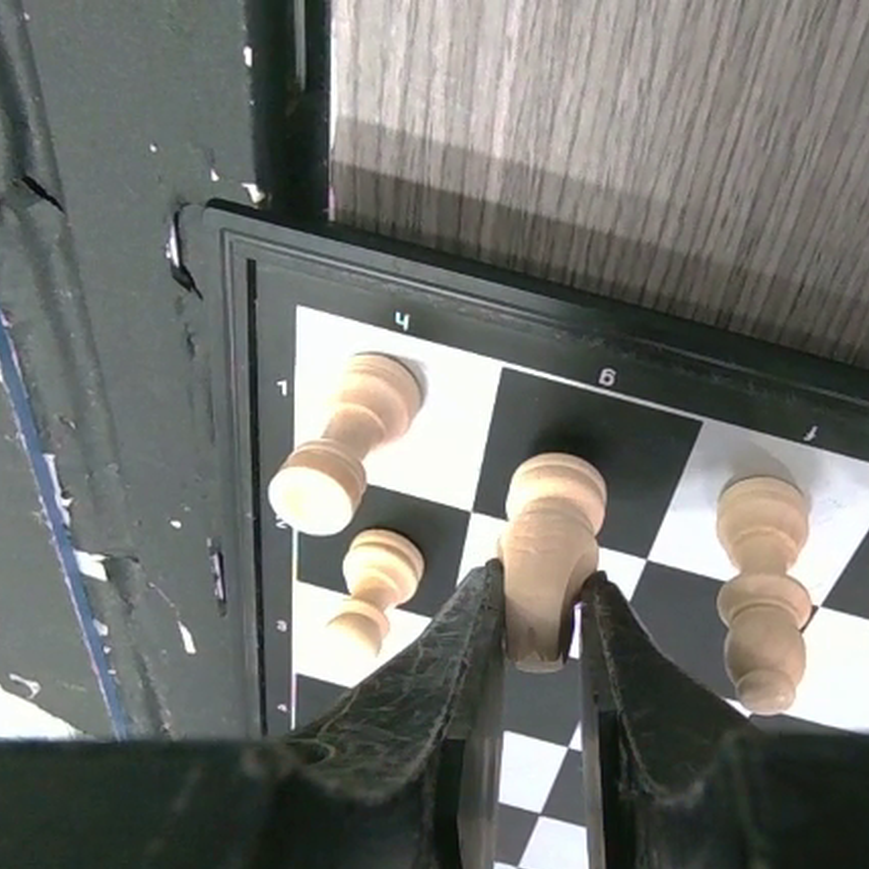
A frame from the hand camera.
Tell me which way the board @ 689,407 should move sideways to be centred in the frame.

left

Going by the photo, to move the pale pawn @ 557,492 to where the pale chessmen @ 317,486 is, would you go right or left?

left

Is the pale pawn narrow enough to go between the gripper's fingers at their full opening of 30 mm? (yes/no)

yes

